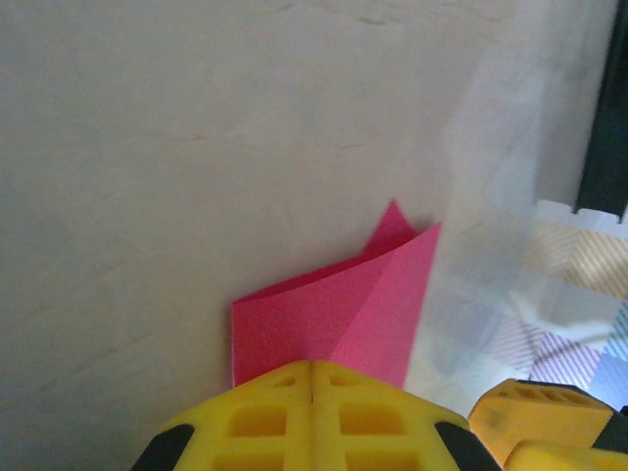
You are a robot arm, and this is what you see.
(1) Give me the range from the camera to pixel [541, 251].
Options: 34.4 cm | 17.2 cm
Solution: 34.4 cm
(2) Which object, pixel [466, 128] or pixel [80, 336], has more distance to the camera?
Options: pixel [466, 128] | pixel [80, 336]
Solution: pixel [466, 128]
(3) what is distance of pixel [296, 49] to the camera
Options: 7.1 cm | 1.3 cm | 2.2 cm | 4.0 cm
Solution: 7.1 cm
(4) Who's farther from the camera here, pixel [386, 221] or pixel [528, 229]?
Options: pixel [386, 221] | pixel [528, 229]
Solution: pixel [528, 229]
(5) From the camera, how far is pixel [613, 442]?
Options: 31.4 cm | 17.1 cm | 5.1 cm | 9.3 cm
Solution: 17.1 cm
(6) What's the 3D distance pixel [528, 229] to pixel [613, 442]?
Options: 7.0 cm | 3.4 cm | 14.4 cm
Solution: 14.4 cm
